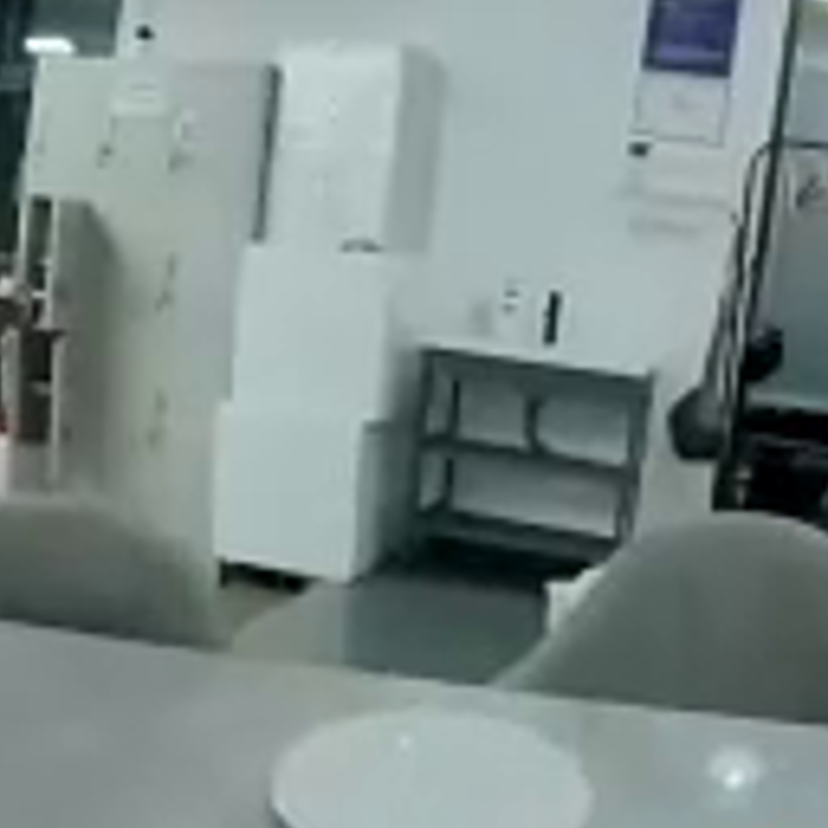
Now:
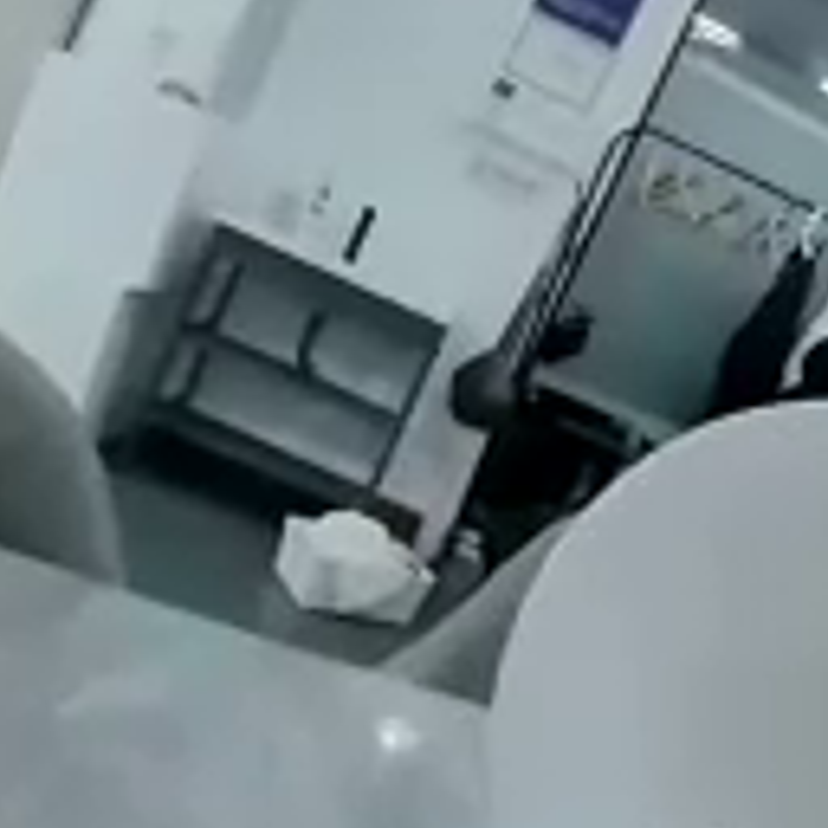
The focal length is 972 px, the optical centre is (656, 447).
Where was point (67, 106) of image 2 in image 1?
[272, 286]
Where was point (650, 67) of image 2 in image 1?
[765, 84]
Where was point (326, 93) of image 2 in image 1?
[487, 205]
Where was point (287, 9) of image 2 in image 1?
[432, 143]
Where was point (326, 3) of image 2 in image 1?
[463, 126]
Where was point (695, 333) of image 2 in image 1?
out of view
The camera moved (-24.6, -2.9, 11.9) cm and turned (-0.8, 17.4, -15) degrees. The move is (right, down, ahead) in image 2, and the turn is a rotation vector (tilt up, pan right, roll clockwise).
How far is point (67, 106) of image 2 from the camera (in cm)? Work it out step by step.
Match in image 1: (272, 286)
Lens distortion: too large to triangulate
Depth by eye ≈ 224.1 cm
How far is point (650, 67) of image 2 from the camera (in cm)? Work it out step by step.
Match in image 1: (765, 84)
Lens distortion: too large to triangulate
Depth by eye ≈ 295.6 cm
